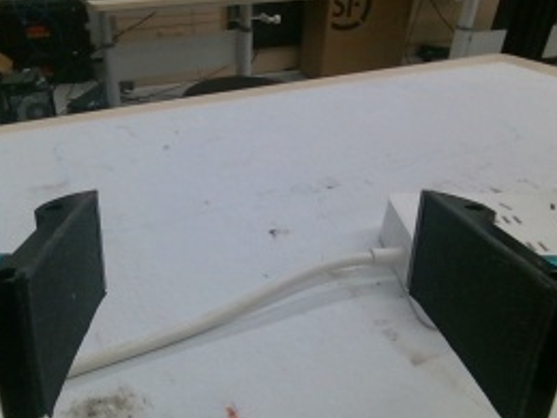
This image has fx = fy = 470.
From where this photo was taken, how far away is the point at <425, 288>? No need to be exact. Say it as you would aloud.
one hundred ten millimetres
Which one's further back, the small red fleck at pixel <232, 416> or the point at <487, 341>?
the small red fleck at pixel <232, 416>
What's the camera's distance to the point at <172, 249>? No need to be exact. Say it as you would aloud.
two hundred eighty-four millimetres
